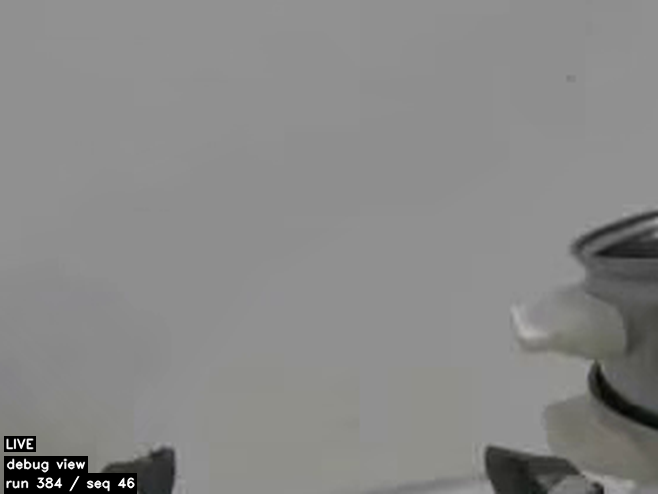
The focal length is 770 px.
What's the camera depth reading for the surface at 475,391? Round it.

Around 69 centimeters.

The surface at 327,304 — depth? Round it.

Roughly 69 centimeters.

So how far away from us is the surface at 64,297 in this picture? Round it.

I'd estimate 71 centimeters.

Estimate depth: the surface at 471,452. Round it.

Looks like 69 centimeters.

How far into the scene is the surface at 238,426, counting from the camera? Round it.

The surface at 238,426 sits about 70 centimeters away.

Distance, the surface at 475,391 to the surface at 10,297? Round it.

That's roughly 44 centimeters.

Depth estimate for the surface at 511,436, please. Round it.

Depth: 69 centimeters.

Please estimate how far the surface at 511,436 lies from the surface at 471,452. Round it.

About 4 centimeters, straight-line.

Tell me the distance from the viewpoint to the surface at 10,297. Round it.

Depth: 72 centimeters.

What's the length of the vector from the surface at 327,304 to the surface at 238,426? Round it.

14 centimeters or so.

